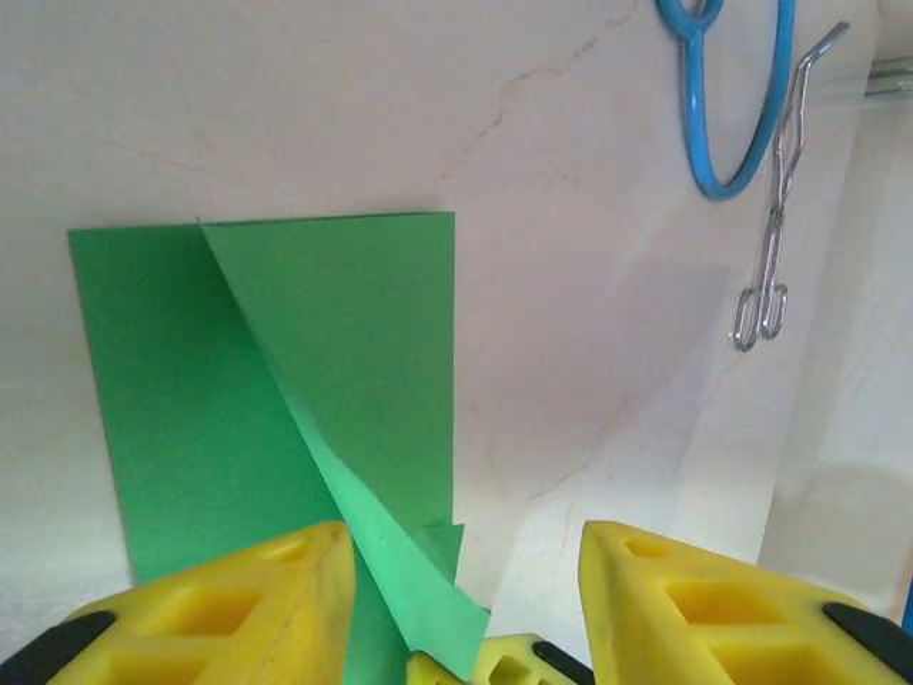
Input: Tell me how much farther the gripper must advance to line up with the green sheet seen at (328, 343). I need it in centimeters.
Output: 6.3 cm.
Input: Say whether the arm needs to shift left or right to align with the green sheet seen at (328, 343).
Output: Left.
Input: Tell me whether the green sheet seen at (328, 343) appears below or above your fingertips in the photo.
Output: Above.
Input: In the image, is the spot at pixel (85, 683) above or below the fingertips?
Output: Below.
